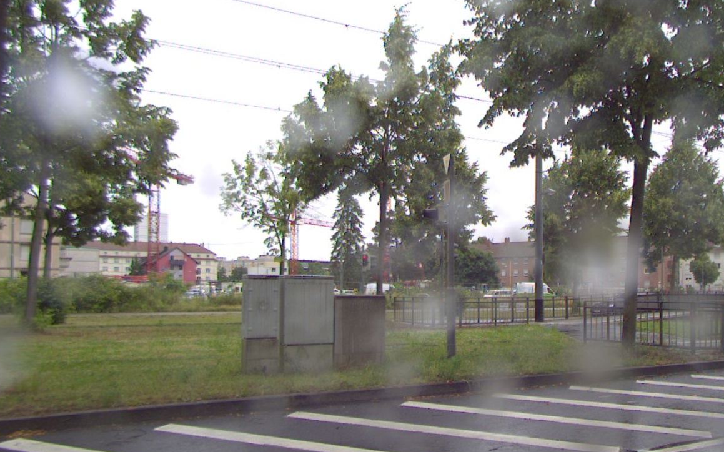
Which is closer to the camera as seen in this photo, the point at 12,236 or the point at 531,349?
the point at 531,349

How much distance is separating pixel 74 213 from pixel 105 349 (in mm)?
19310

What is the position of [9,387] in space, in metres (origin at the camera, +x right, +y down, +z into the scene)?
(-3.88, 1.74, 7.22)

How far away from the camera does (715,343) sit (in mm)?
10996

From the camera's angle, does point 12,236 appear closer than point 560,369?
No

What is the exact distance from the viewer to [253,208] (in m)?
33.5

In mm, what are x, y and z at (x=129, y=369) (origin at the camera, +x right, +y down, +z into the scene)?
(-3368, 2035, 9332)

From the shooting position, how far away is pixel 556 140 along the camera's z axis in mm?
10507

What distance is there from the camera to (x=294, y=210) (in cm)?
3325

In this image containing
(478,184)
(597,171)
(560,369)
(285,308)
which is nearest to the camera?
(560,369)

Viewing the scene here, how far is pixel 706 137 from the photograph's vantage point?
39.7 ft

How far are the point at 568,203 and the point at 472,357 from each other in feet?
106

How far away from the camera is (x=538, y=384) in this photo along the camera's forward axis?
26.8 feet

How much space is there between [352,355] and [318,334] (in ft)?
2.03

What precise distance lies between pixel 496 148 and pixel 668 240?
41.3m

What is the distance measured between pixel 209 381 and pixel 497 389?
3.71 metres

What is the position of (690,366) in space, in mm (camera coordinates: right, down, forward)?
(5388, 2192, 9427)

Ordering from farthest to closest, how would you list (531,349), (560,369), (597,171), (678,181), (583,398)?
(678,181) > (597,171) > (531,349) > (560,369) > (583,398)

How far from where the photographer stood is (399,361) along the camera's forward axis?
30.8 ft

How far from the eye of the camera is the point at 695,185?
139 ft

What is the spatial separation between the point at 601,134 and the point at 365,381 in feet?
15.5

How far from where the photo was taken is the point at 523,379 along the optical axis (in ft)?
26.9

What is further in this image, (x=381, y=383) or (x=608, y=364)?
(x=608, y=364)
